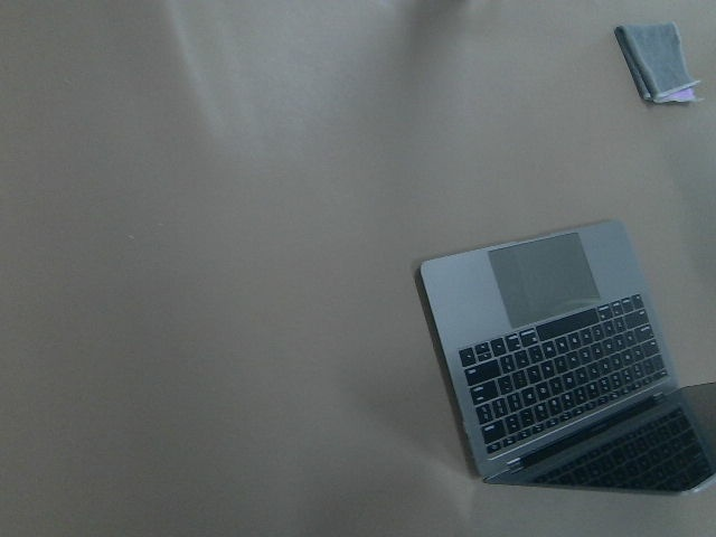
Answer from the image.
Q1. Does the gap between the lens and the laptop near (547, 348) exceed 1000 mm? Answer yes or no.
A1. No.

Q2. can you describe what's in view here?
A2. an open grey laptop with black keys sits on a plain brownish surface, turned at an angle so its screen is toward the bottom right corner. a folded grey cloth with a bit of purple showing lies near the top right corner. the rest of the surface is mostly empty.

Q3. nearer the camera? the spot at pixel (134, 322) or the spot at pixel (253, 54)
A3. The spot at pixel (134, 322).

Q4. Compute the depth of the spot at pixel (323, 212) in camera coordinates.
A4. 490 mm.

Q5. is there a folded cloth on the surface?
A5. yes, there's a folded grey cloth near the top right.

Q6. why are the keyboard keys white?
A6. they aren't, the keys are black.

